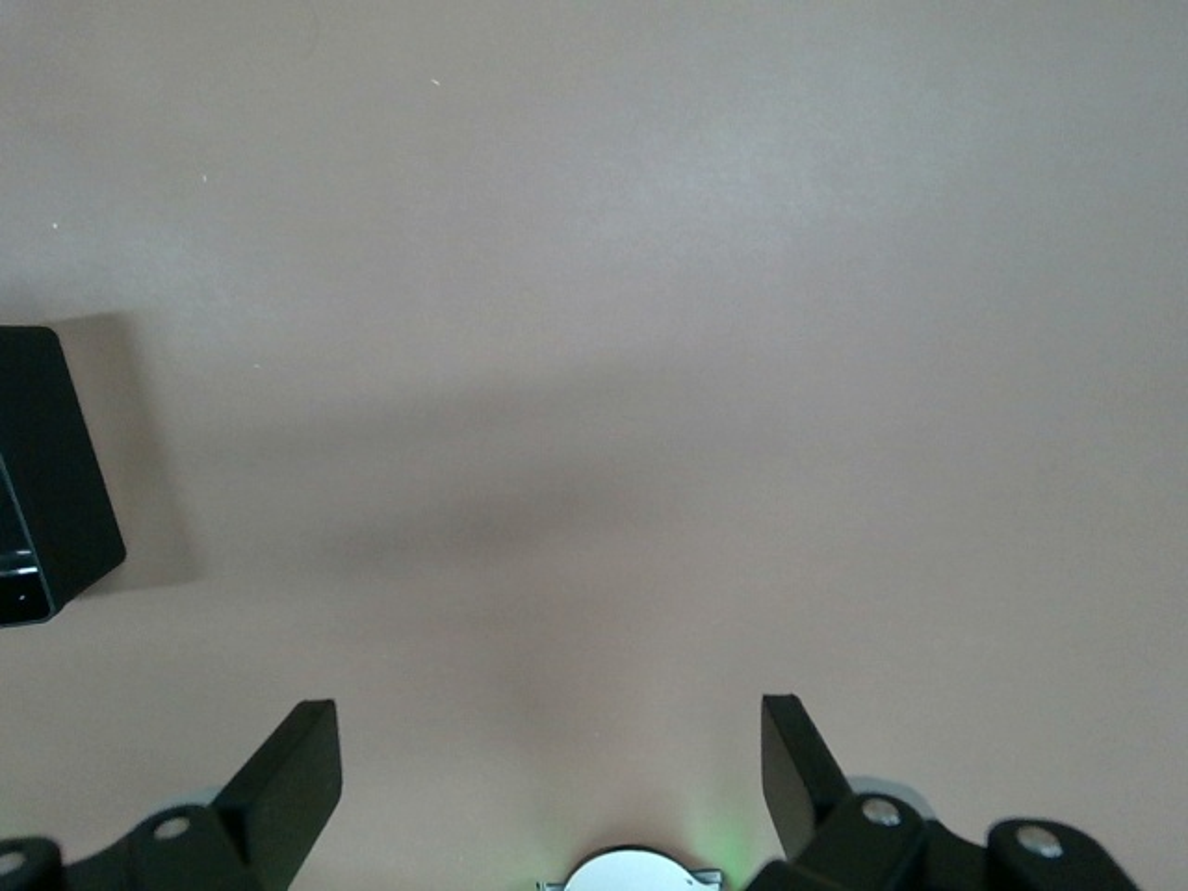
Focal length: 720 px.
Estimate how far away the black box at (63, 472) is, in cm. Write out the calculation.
Real span ≈ 21.4 cm
Endpoints: (63, 355), (63, 606)
Span in the image = 606 - 355 = 251 px
Distance = focal length * real span / span in the image = 720 * 21.4 / 251 = 61.4 cm
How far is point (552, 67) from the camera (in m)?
0.56
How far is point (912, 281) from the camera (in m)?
0.58
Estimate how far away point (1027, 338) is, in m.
0.59
